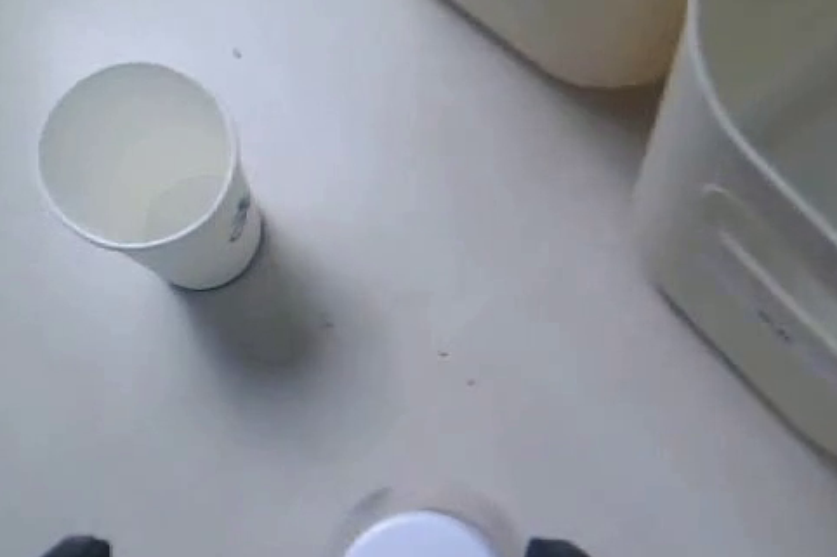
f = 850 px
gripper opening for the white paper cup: 3.6 in
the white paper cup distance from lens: 14.5 in
